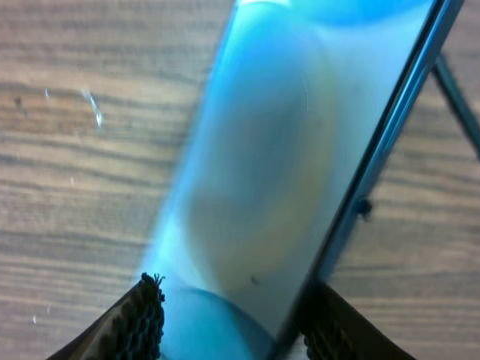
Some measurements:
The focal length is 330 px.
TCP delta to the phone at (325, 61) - 1.2 inches to the right, 2.4 inches up, 2.2 inches forward
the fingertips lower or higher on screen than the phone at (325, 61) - lower
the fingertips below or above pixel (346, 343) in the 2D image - above
